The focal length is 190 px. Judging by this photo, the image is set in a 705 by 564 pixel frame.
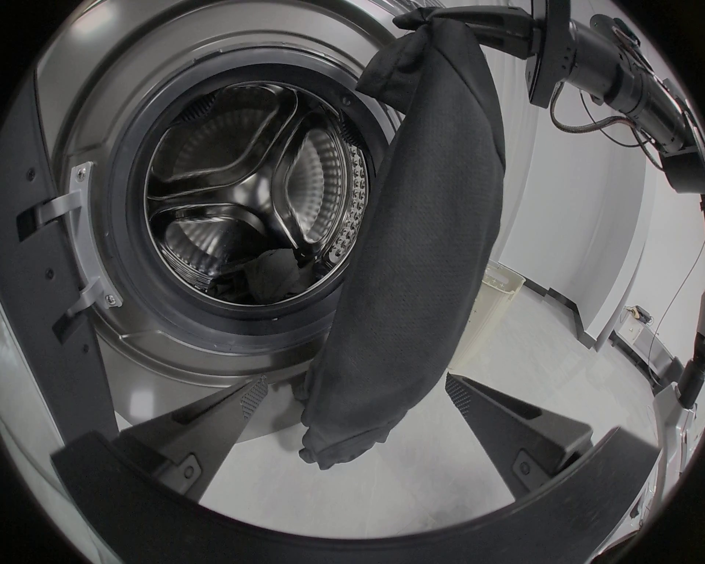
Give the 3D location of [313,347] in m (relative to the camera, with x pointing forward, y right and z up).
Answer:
(0.278, -0.060, -0.101)

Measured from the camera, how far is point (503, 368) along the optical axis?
2.092ft

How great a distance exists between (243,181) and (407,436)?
710 millimetres

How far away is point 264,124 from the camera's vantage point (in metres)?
0.312

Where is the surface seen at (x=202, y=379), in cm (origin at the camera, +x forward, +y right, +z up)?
(18.6, -19.0, -12.4)

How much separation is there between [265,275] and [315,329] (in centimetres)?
11.2

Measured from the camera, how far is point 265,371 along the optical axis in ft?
0.797

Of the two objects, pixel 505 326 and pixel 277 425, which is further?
pixel 505 326

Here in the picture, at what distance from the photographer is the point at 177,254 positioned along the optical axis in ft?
1.100

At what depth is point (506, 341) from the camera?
80.3 cm

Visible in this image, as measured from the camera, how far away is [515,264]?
1.788 meters

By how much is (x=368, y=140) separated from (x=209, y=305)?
28.9cm

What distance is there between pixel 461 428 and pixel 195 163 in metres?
0.919

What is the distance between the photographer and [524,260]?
169.1cm

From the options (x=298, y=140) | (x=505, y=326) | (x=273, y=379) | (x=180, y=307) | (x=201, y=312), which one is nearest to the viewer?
(x=180, y=307)

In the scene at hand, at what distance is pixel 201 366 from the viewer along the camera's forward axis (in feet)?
0.594

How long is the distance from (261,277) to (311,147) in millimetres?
351

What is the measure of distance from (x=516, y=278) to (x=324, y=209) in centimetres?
79.8

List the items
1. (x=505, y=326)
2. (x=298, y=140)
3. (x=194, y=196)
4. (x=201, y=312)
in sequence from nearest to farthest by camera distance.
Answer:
(x=201, y=312)
(x=194, y=196)
(x=298, y=140)
(x=505, y=326)

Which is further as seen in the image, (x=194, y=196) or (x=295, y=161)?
(x=295, y=161)

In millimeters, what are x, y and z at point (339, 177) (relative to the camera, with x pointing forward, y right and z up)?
(476, -37, 281)

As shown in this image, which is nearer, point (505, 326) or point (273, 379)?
point (273, 379)

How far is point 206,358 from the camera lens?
0.181m
